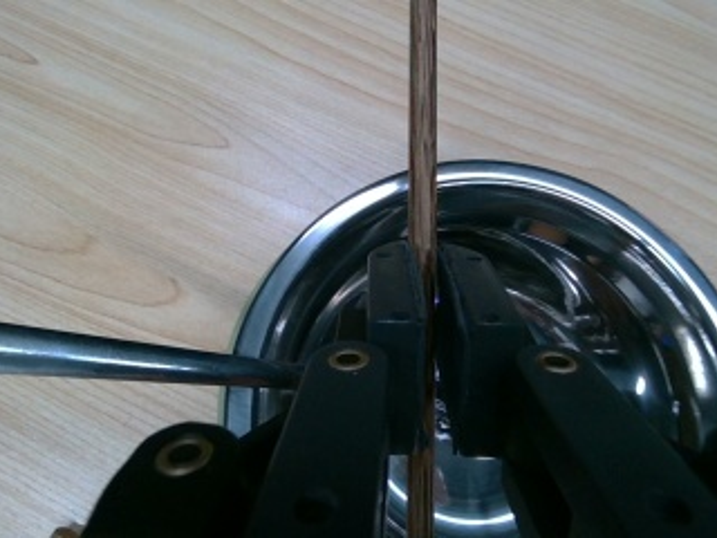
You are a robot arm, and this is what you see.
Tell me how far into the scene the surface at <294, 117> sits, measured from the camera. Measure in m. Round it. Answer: 0.21 meters
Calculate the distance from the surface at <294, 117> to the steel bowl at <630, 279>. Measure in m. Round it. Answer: 0.15 meters
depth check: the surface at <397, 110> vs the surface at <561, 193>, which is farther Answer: the surface at <397, 110>
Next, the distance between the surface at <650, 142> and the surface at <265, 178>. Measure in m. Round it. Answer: 0.16 meters
